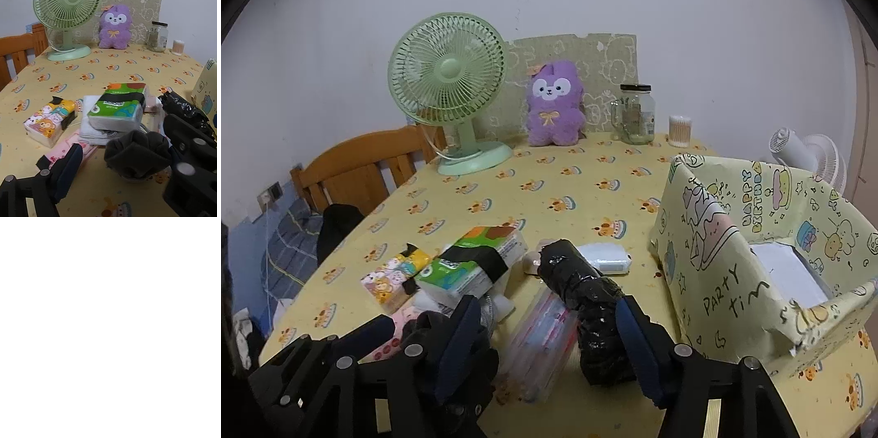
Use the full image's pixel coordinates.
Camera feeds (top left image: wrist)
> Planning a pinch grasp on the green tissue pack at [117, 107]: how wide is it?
6.0 cm
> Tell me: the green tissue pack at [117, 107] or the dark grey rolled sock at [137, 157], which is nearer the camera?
The dark grey rolled sock
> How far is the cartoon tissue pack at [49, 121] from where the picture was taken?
15.6 cm
